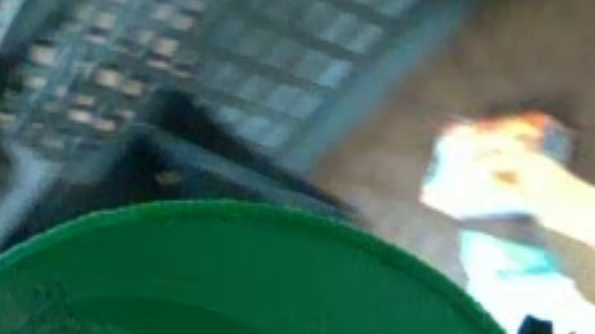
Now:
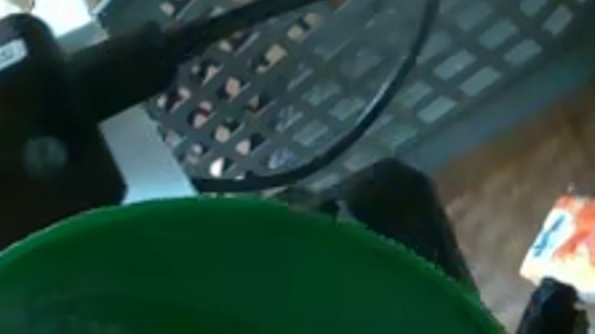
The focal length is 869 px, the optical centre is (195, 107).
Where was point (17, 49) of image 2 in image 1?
moved
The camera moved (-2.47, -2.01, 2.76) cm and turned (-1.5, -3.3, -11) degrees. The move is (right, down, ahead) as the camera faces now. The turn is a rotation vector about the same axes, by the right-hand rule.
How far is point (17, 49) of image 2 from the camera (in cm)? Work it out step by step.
Same point in image 1: it moved, so can't triangulate
Depth by eye: about 17.3 cm
